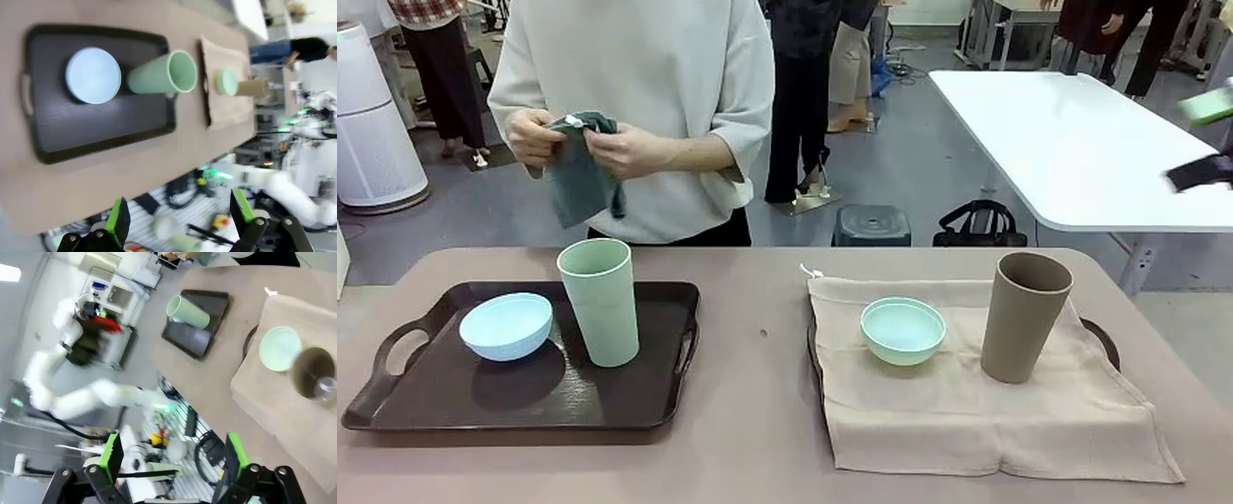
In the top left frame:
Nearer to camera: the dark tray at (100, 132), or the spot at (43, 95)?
The spot at (43, 95) is closer.
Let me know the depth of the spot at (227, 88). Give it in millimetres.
731 mm from the camera.
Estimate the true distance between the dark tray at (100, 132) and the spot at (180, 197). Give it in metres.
It comes to 0.593 m.
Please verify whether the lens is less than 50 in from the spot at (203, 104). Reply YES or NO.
YES
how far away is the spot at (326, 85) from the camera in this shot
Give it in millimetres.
It's 2865 mm away.
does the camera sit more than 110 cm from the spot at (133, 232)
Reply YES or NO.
NO
